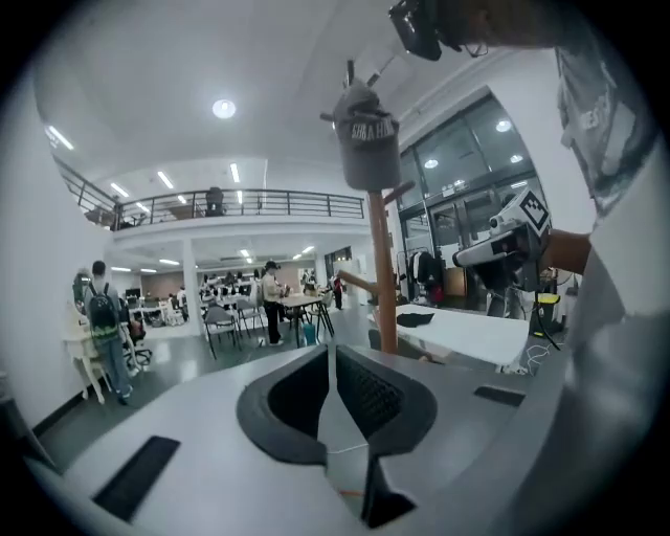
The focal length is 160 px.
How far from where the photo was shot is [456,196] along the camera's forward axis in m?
2.723

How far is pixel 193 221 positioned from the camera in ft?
9.573

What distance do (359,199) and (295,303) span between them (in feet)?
14.063

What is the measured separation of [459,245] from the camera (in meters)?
2.870

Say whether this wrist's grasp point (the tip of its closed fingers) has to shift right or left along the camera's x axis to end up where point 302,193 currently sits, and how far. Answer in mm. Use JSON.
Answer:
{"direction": "left", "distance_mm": 849}

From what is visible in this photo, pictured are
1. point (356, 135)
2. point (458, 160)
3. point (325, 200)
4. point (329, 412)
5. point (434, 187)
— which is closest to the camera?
point (356, 135)

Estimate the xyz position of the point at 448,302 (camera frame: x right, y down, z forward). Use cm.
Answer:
(281.0, 80.8, 321.2)

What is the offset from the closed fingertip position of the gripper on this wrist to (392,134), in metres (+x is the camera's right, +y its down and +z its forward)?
(0.103, -0.298, 0.115)

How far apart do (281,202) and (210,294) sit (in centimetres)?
313.1

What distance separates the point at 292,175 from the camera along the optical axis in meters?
4.530

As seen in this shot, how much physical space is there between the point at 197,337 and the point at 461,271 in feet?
20.152

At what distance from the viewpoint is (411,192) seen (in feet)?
12.651

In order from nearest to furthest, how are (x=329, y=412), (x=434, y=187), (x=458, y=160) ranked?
(x=329, y=412) → (x=458, y=160) → (x=434, y=187)

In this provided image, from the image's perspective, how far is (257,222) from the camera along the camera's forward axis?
3.566 metres

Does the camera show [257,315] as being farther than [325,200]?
No

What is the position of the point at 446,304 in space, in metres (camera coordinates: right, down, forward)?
(2.782, 0.865, 3.250)

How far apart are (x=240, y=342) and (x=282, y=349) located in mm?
1006

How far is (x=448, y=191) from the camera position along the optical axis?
2.817 metres

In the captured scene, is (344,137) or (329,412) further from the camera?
(329,412)

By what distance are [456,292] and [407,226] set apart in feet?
7.254

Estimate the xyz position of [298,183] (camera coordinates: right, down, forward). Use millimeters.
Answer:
(-1016, -2676, 4557)

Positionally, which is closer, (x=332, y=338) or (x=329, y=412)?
(x=329, y=412)

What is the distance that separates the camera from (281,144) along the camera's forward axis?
3.837 metres

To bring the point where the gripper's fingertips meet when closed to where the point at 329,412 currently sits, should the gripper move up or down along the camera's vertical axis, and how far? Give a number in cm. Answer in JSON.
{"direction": "down", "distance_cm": 123.9}

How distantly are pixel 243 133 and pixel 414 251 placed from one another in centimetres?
568.6

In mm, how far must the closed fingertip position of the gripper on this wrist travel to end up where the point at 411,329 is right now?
1124

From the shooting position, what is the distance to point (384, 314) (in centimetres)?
28.5
